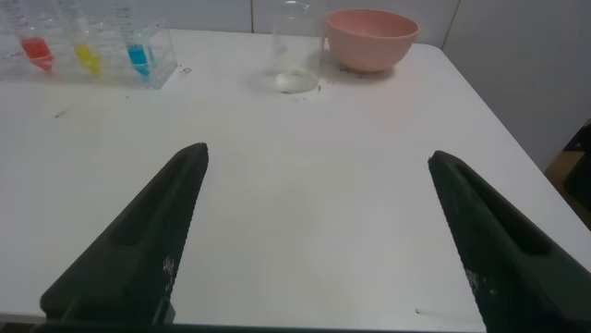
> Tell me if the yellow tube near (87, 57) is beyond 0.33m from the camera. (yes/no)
Yes.
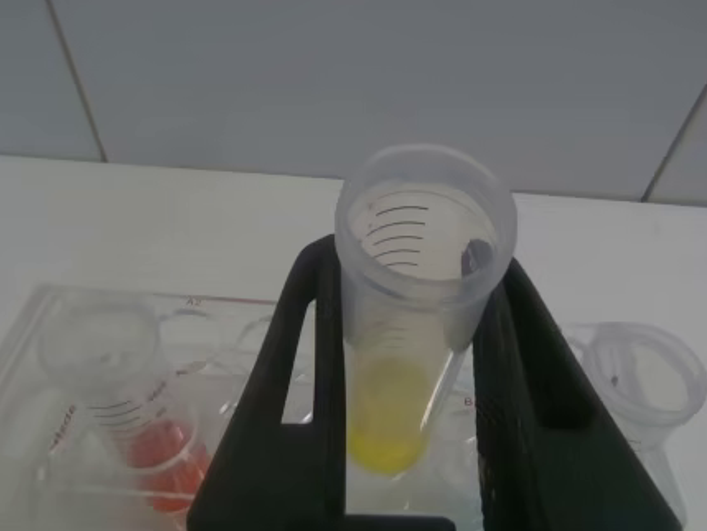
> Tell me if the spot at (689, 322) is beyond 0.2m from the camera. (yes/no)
Yes.
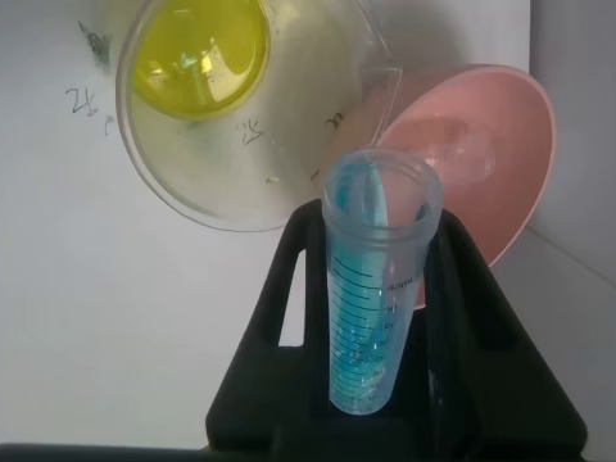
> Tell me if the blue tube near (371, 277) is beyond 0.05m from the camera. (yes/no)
Yes.
